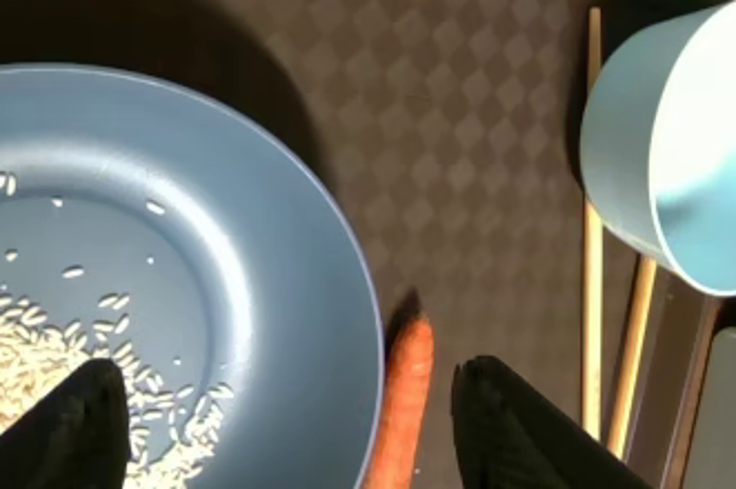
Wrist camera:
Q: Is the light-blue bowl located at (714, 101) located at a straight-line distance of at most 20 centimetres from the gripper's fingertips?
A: no
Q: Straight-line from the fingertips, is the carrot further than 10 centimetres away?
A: yes
